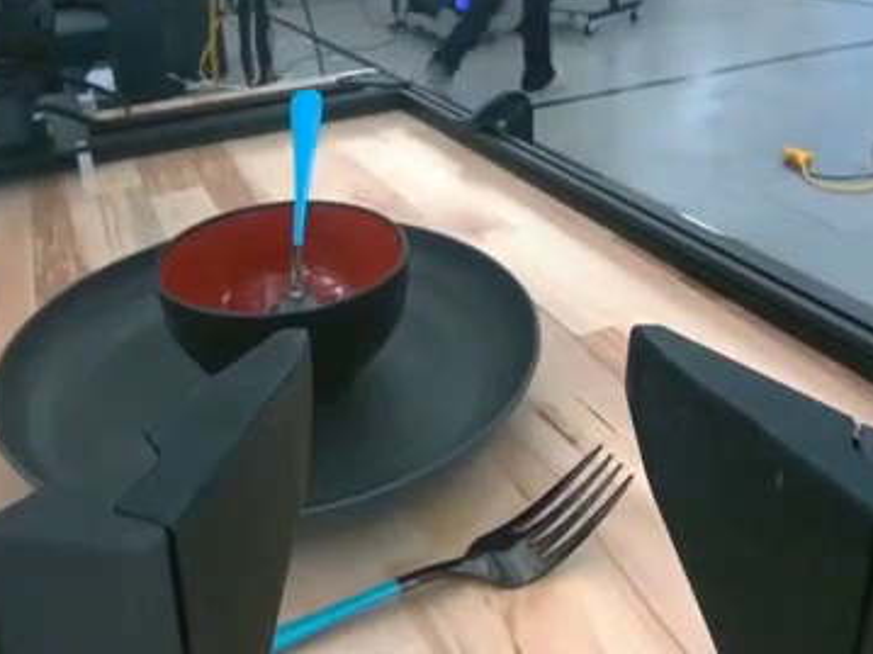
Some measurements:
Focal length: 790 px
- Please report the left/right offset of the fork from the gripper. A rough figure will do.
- 29 mm right
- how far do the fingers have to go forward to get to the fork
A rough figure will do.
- 126 mm
